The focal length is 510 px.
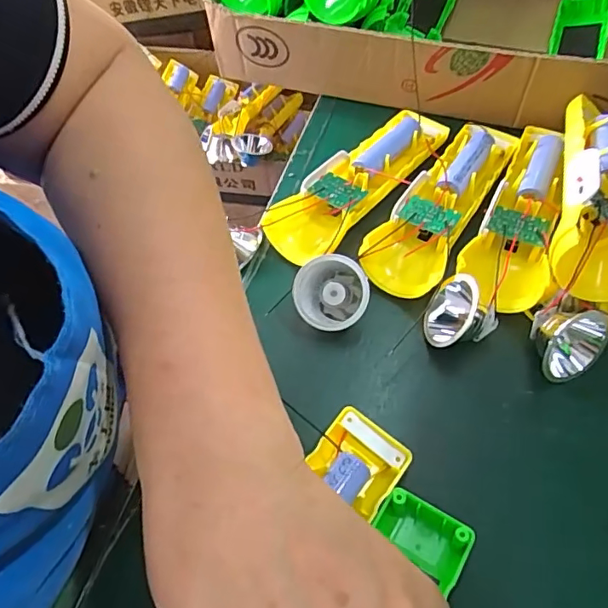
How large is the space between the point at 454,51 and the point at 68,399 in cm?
34.6

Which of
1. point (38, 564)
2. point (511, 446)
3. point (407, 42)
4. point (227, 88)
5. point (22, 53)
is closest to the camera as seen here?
point (38, 564)

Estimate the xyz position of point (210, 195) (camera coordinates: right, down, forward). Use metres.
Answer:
(-0.040, -0.047, 0.220)

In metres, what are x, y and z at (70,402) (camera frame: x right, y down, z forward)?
(-0.072, 0.030, 0.158)

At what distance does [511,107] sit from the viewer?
1.289ft

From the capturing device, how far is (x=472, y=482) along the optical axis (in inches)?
10.59

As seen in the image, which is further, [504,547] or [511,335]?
[511,335]

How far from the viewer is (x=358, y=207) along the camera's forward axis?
13.27 inches

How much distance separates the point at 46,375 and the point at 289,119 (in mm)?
600

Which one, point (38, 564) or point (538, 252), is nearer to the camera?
point (38, 564)

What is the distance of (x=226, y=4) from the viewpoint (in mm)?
419

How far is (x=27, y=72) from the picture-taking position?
23.5 centimetres

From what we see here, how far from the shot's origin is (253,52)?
427mm

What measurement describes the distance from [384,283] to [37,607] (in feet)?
0.78

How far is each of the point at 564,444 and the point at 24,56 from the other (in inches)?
12.73

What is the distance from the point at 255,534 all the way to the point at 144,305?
0.09m

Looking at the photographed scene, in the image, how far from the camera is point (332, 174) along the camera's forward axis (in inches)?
14.05

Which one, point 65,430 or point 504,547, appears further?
point 504,547

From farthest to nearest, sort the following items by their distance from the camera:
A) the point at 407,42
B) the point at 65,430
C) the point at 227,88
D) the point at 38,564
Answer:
the point at 227,88 > the point at 407,42 > the point at 38,564 > the point at 65,430

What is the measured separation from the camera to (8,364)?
0.18 m

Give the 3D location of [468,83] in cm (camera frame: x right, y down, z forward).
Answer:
(12.4, -16.6, 38.5)

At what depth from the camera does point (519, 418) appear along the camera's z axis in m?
0.28

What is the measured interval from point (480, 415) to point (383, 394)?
55mm
